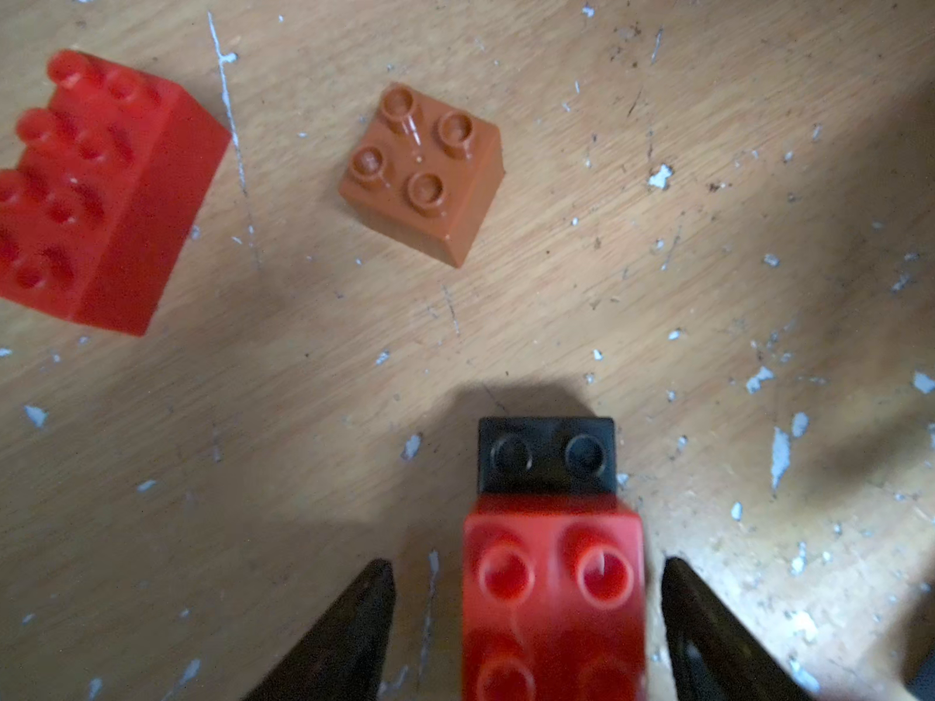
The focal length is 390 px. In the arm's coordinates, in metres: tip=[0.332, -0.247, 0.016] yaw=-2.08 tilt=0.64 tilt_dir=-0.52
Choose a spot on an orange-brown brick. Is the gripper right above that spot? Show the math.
Orange-brown brick: pixel (425, 171)
Where the gripper would land: (518, 577)
Error right in the image ≈ -0.022 m
Error up in the image ≈ 0.089 m
Image right, in the arm's axes = (cos(yaw), sin(yaw)) = (cos(-2.08), sin(-2.08)) = (-0.487, -0.873)
Image up, in the arm's axes = (-sin(yaw), cos(yaw)) = (0.873, -0.487)
Move = error right * image right + error up * image up = -0.022 * (-0.487, -0.873) + 0.089 * (0.873, -0.487) = (0.088, -0.024) m
Target = tip + move = (0.332, -0.247) + (0.088, -0.024) = (0.420, -0.271) m
Distance to move = sqrt(0.088^2 + (-0.024)^2) = 0.091 m
Lined up (within 0.02 m)? 0.091 >= 0.02, so no
